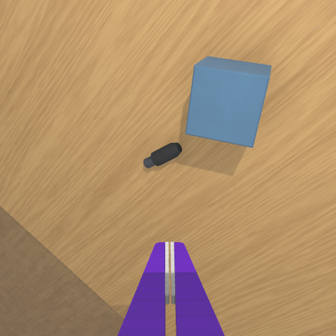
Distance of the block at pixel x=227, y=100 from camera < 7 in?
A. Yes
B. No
B
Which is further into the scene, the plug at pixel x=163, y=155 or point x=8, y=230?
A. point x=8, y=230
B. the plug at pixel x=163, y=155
A
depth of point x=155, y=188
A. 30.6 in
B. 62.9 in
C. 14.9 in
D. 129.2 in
C
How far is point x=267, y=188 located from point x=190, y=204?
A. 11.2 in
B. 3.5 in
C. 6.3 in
B
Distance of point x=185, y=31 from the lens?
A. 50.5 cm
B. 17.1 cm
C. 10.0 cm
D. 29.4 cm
D
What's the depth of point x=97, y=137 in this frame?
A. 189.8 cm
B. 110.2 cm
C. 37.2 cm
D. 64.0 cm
C
